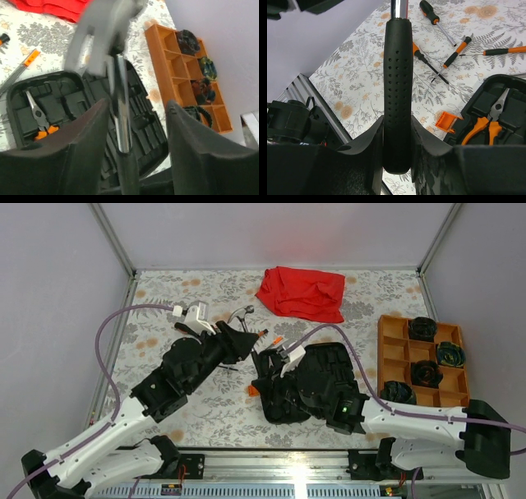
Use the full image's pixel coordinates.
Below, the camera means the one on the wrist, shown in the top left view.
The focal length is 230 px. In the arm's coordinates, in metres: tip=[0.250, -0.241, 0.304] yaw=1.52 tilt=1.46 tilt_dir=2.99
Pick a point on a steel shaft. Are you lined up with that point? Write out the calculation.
Steel shaft: pixel (122, 108)
Where the gripper would land if lowered straight down: (12, 164)
Gap right in the picture ~ -0.020 m (measured in the arm's xy plane; from this camera angle, the point appears right of the landing spot)
Gap up in the picture ~ -0.012 m (measured in the arm's xy plane; from this camera angle, the point appears above the landing spot)
Picture right, in the arm's axes = (cos(yaw), sin(yaw)) = (cos(1.52), sin(1.52)) = (0.051, 0.999)
Picture up, in the arm's axes = (-sin(yaw), cos(yaw)) = (-0.999, 0.051)
Move = gap right * picture right + gap up * picture up = -0.020 * (0.051, 0.999) + (-0.012) * (-0.999, 0.051) = (0.011, -0.021) m
New position = tip + move = (0.250, -0.241) + (0.011, -0.021) = (0.261, -0.262) m
Length of the move = sqrt(0.011**2 + (-0.021)**2) = 0.024 m
Lined up (within 0.02 m)? 0.024 >= 0.02, so no
